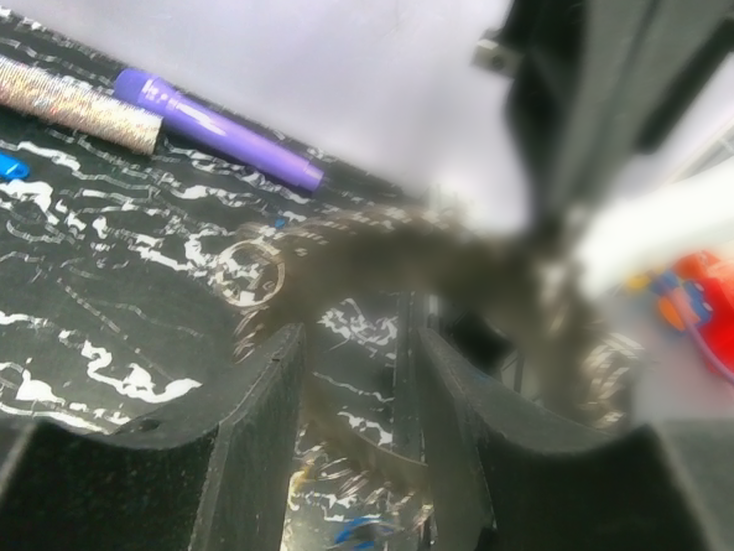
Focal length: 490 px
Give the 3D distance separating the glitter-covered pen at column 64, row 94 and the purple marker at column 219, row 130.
about 146 mm
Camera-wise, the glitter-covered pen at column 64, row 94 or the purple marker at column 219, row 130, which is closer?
the glitter-covered pen
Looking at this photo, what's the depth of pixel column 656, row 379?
about 635 mm
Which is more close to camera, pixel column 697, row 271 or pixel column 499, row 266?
pixel column 499, row 266
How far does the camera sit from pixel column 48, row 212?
about 397 mm
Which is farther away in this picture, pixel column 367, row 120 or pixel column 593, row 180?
pixel column 367, row 120
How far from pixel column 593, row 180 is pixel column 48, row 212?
about 422 mm
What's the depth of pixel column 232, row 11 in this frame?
about 562 mm
